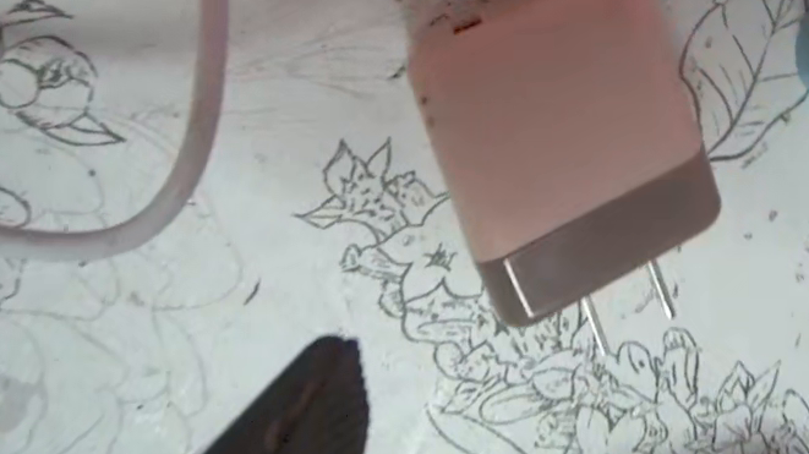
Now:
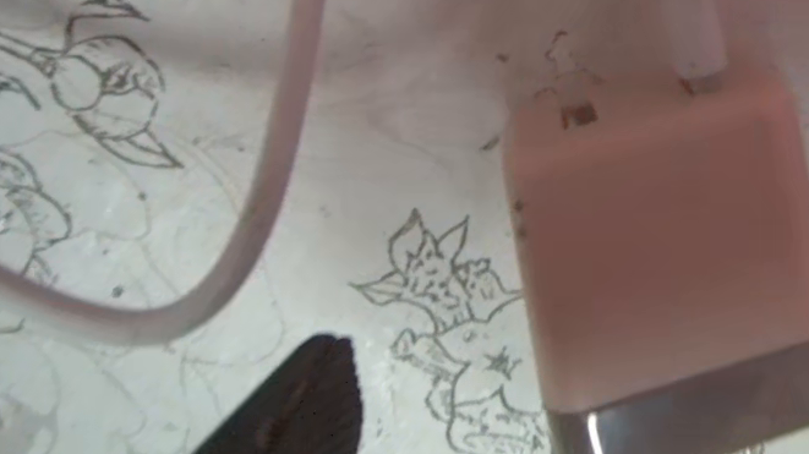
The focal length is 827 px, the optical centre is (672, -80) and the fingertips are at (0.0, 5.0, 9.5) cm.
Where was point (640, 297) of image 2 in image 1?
[539, 154]
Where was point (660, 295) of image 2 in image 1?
[555, 149]
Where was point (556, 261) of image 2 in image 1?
[463, 137]
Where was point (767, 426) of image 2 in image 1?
[664, 238]
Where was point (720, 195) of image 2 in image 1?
[591, 60]
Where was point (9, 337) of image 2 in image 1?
out of view
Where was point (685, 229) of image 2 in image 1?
[567, 92]
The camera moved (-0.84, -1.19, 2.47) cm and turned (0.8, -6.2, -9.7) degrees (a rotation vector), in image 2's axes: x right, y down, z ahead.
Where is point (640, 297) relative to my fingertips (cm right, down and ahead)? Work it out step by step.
Same point in image 1: (539, 154)
Lens distortion: small
Without the rotation = (539, 154) rotated by (-0.8, 6.2, 9.7) degrees = (591, 145)
Shift in y = 145 - 297 = -152 px
Pixels from centre = 145 - (-80) = 225 px
Depth = (focal length · move down - pixels from centre · move ahead) / shift = (827 · (-1.19) - 225 · 2.47) / (-152) = (-984.13 - 555.75) / (-152) = -1539.88 / (-152) = 10.1 cm
Right of the camera ≈ -0.4 cm
Down from the camera ≈ 4.3 cm
From the fingertips = (right, down, depth) - fingertips = (-0.4, 4.3, 10.1) - (0.0, 5.0, 9.5) = (-0.4, -0.7, 0.6) cm
If I closed now, would that point be between the fingertips? maybe
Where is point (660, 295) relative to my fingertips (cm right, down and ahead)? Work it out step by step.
Same point in image 1: (555, 149)
Lens distortion: small
Without the rotation = (555, 149) rotated by (-0.8, 6.2, 9.7) degrees = (607, 143)
Shift in y = 143 - 295 = -152 px
Pixels from centre = 143 - (-80) = 223 px
Depth = (focal length · move down - pixels from centre · move ahead) / shift = (827 · (-1.19) - 223 · 2.47) / (-152) = (-984.13 - 550.81) / (-152) = -1534.94 / (-152) = 10.1 cm
Right of the camera ≈ -0.1 cm
Down from the camera ≈ 4.3 cm
From the fingertips = (right, down, depth) - fingertips = (-0.1, 4.3, 10.1) - (0.0, 5.0, 9.5) = (-0.1, -0.7, 0.6) cm
If I closed now, would that point be between the fingertips? maybe
